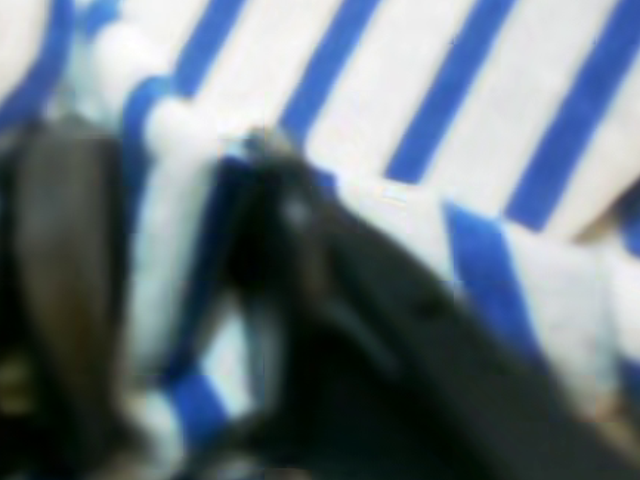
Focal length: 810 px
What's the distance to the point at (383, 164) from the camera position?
12.1 cm
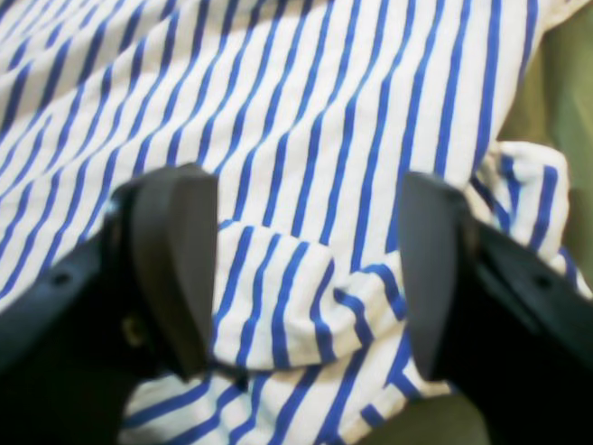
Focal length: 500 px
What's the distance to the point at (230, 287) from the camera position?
22.0 cm
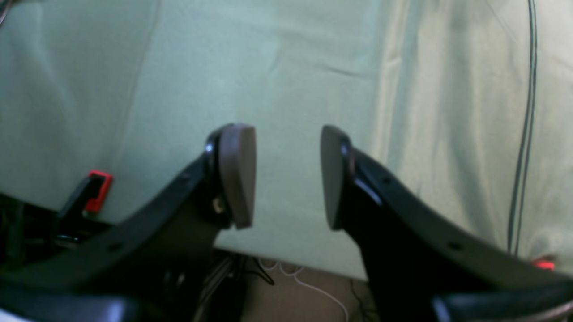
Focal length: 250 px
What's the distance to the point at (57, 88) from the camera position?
21.5 cm
